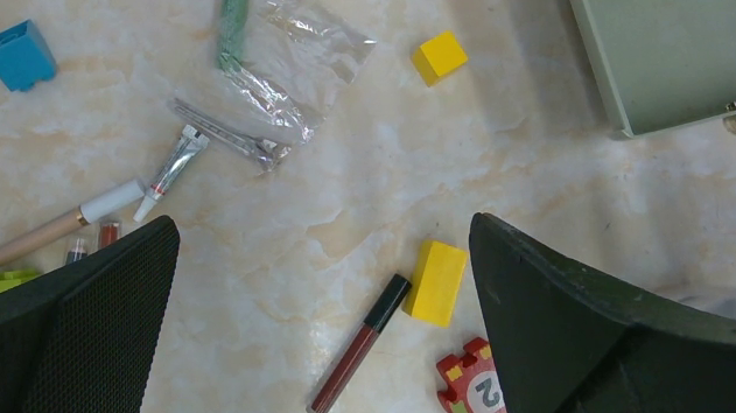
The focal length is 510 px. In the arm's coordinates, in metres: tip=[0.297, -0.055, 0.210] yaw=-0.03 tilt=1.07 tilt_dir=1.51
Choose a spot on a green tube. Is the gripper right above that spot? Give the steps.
Green tube: pixel (231, 19)
Going straight down, the gripper lands at: (305, 248)
Gap right in the image ≈ -0.053 m
Gap up in the image ≈ 0.152 m
Image right, in the arm's axes = (cos(yaw), sin(yaw)) = (cos(-0.03), sin(-0.03)) = (1.000, -0.030)
Image up, in the arm's axes = (-sin(yaw), cos(yaw)) = (0.030, 1.000)
Move = gap right * image right + gap up * image up = -0.053 * (1.000, -0.030) + 0.152 * (0.030, 1.000) = (-0.048, 0.154) m
New position = tip + move = (0.297, -0.055) + (-0.048, 0.154) = (0.249, 0.099) m
Length of the move = sqrt((-0.048)^2 + 0.154^2) = 0.161 m
Lined up (within 0.02 m)? 0.161 >= 0.02, so no
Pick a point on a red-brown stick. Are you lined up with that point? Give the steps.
Red-brown stick: pixel (359, 345)
Going straight down, the gripper lands at: (305, 248)
Gap right in the image ≈ 0.035 m
Gap up in the image ≈ -0.061 m
Image right, in the arm's axes = (cos(yaw), sin(yaw)) = (cos(-0.03), sin(-0.03)) = (1.000, -0.030)
Image up, in the arm's axes = (-sin(yaw), cos(yaw)) = (0.030, 1.000)
Move = gap right * image right + gap up * image up = 0.035 * (1.000, -0.030) + (-0.061) * (0.030, 1.000) = (0.033, -0.062) m
New position = tip + move = (0.297, -0.055) + (0.033, -0.062) = (0.330, -0.117) m
Length of the move = sqrt(0.033^2 + (-0.062)^2) = 0.070 m
Lined up (within 0.02 m)? 0.070 >= 0.02, so no
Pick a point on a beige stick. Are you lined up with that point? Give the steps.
Beige stick: pixel (63, 225)
Going straight down, the gripper lands at: (305, 248)
Gap right in the image ≈ -0.154 m
Gap up in the image ≈ 0.012 m
Image right, in the arm's axes = (cos(yaw), sin(yaw)) = (cos(-0.03), sin(-0.03)) = (1.000, -0.030)
Image up, in the arm's axes = (-sin(yaw), cos(yaw)) = (0.030, 1.000)
Move = gap right * image right + gap up * image up = -0.154 * (1.000, -0.030) + 0.012 * (0.030, 1.000) = (-0.154, 0.017) m
New position = tip + move = (0.297, -0.055) + (-0.154, 0.017) = (0.143, -0.038) m
Length of the move = sqrt((-0.154)^2 + 0.017^2) = 0.155 m
Lined up (within 0.02 m)? 0.155 >= 0.02, so no
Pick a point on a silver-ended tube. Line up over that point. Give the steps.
Silver-ended tube: pixel (176, 159)
Going straight down, the gripper lands at: (305, 248)
Gap right in the image ≈ -0.086 m
Gap up in the image ≈ 0.056 m
Image right, in the arm's axes = (cos(yaw), sin(yaw)) = (cos(-0.03), sin(-0.03)) = (1.000, -0.030)
Image up, in the arm's axes = (-sin(yaw), cos(yaw)) = (0.030, 1.000)
Move = gap right * image right + gap up * image up = -0.086 * (1.000, -0.030) + 0.056 * (0.030, 1.000) = (-0.084, 0.059) m
New position = tip + move = (0.297, -0.055) + (-0.084, 0.059) = (0.213, 0.004) m
Length of the move = sqrt((-0.084)^2 + 0.059^2) = 0.103 m
Lined up already (within 0.02 m)? 0.103 >= 0.02, so no
